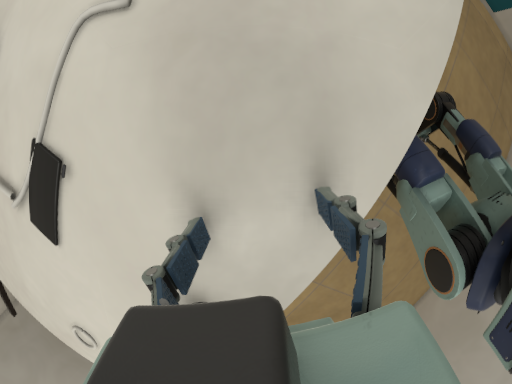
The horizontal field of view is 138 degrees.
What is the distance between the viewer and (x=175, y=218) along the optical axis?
0.664 ft

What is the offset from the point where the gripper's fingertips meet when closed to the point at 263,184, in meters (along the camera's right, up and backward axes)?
(0.003, 0.032, -0.019)

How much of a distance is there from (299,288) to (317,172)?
139mm

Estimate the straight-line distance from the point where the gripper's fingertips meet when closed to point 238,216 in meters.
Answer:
0.036

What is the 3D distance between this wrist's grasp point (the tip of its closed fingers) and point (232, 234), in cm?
4.8

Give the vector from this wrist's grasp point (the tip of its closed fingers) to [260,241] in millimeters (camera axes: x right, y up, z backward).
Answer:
(1, -25, -38)

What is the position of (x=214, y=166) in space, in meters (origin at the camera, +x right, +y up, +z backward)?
(-0.037, 0.023, -0.185)

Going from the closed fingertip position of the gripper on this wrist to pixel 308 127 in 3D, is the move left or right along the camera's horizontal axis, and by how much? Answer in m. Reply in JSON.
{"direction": "right", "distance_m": 0.042}

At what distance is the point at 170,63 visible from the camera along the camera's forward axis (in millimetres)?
155

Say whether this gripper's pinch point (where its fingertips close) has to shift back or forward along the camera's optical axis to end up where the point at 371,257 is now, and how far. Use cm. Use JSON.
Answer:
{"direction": "back", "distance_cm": 9.0}

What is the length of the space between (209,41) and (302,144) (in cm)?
12.4

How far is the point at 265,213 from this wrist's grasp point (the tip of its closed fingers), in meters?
0.029

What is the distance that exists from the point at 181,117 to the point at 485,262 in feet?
1.365

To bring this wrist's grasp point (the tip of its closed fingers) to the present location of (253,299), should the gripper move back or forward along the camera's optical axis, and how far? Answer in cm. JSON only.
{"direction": "back", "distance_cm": 14.0}

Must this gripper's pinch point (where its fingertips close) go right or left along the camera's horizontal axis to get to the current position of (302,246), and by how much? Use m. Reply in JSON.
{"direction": "right", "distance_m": 0.044}

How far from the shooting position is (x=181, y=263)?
12.9cm

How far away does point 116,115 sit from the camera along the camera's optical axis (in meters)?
0.169

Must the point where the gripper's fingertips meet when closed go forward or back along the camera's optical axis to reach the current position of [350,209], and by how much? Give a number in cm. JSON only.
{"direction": "back", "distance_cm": 4.3}

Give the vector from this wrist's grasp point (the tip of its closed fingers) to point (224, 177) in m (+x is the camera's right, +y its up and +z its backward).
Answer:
(-0.032, 0.038, -0.018)

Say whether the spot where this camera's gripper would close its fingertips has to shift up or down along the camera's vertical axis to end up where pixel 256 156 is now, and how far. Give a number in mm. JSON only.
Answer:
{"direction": "up", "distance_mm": 56}
